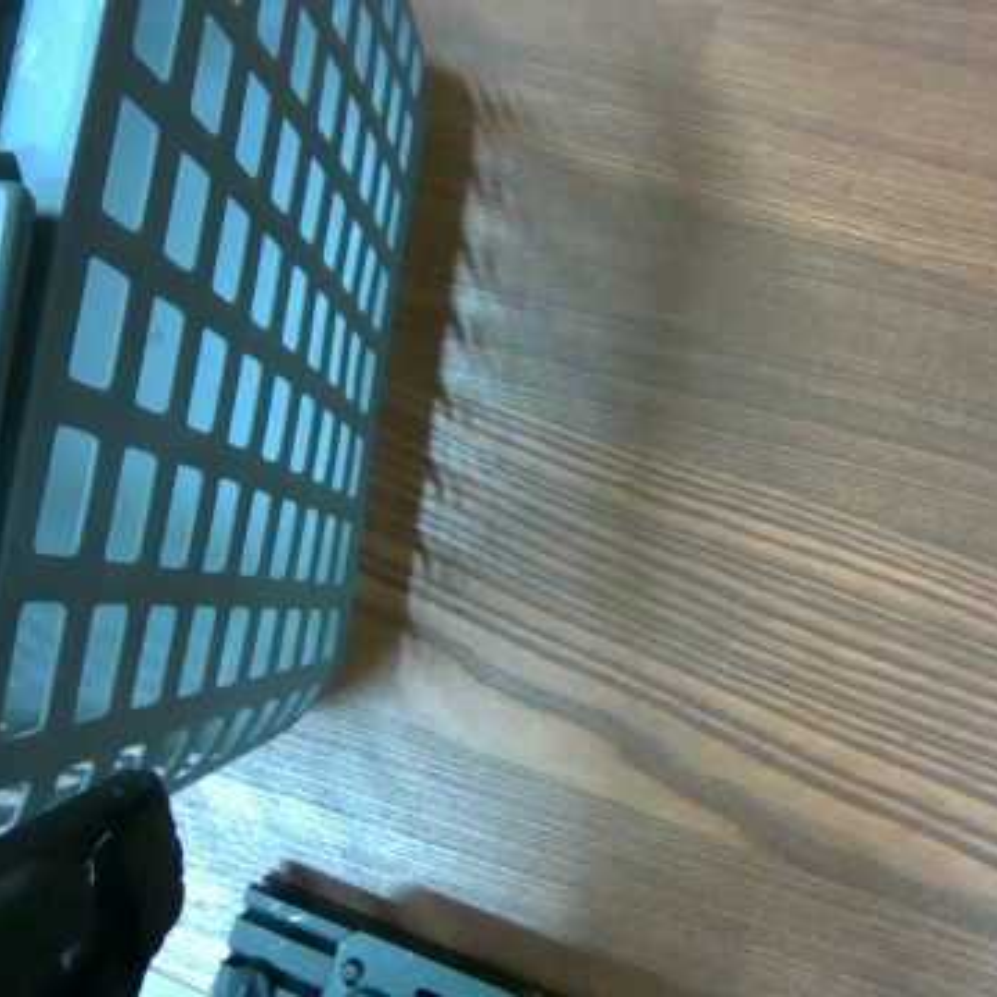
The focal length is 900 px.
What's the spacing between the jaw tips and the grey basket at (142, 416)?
165 mm.

